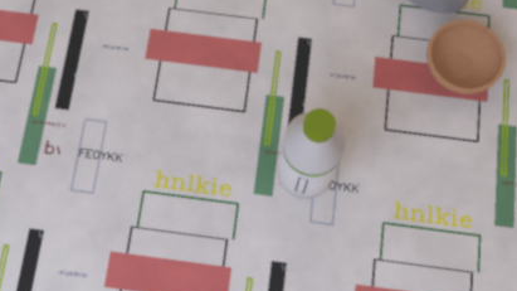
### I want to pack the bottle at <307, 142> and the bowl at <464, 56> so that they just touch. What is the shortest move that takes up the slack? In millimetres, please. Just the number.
150

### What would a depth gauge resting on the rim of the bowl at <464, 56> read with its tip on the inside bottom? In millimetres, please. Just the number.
28

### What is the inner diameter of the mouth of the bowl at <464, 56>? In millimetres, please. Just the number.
80

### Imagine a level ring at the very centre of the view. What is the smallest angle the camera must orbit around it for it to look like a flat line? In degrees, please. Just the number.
73

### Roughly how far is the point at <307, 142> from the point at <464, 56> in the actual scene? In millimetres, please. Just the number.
290

